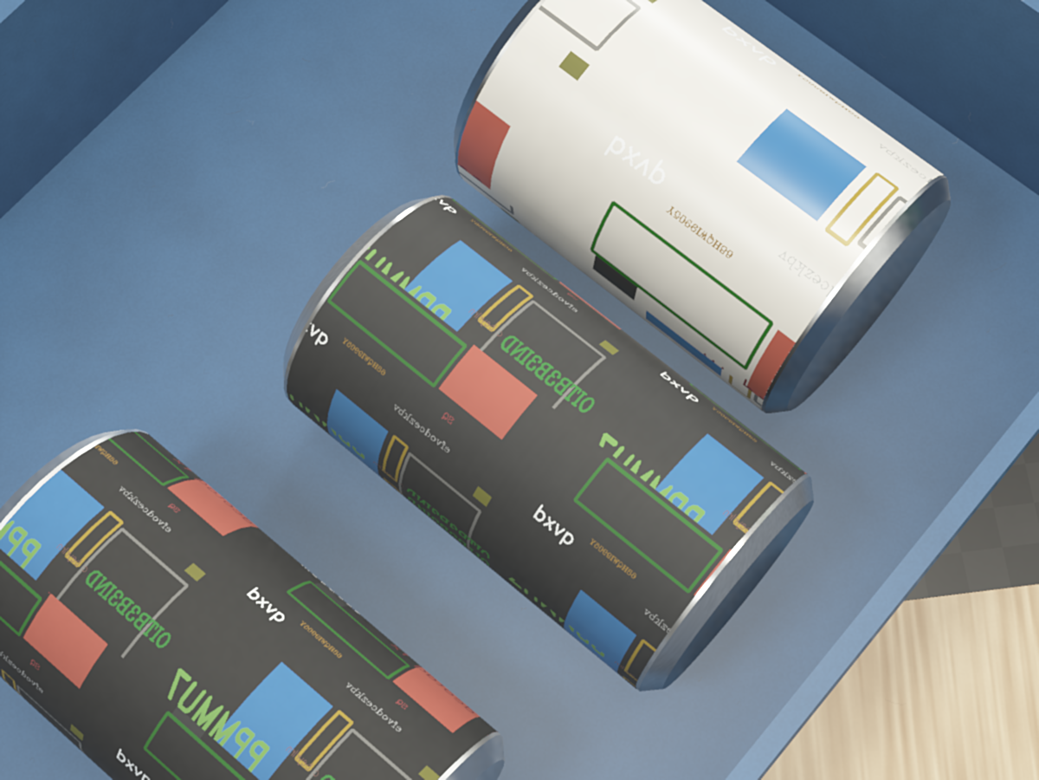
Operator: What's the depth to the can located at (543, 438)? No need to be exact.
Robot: about 0.45 m
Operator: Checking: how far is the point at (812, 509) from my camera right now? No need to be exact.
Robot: about 0.51 m
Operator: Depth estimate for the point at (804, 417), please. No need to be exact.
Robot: about 0.52 m
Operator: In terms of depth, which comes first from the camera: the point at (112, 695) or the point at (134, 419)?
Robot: the point at (112, 695)
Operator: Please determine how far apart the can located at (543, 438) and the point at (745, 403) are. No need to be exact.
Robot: about 0.09 m
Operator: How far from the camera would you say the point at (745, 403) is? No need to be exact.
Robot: about 0.52 m
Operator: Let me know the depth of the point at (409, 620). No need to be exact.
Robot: about 0.50 m
